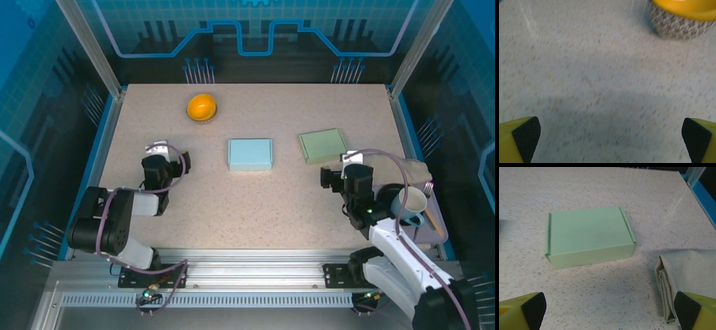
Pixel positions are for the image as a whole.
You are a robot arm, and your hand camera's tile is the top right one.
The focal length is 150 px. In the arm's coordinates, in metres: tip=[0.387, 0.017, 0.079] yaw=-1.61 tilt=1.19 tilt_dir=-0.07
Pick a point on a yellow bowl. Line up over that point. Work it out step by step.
Yellow bowl: pixel (689, 8)
Spot straight below the gripper: (605, 151)
Error right in the picture ≈ 0.135 m
Error up in the picture ≈ 0.213 m
Picture right, in the arm's axes = (cos(yaw), sin(yaw)) = (cos(-1.61), sin(-1.61)) = (-0.039, -0.999)
Picture up, in the arm's axes = (-sin(yaw), cos(yaw)) = (0.999, -0.039)
Move = error right × picture right + error up × picture up = 0.135 × (-0.039, -0.999) + 0.213 × (0.999, -0.039) = (0.208, -0.143) m
New position = tip + move = (0.387, 0.017) + (0.208, -0.143) = (0.595, -0.126) m
Distance to move = √(0.208² + (-0.143)²) = 0.252 m
Lined up before moving (within 0.02 m)? 0.252 ≥ 0.02, so no
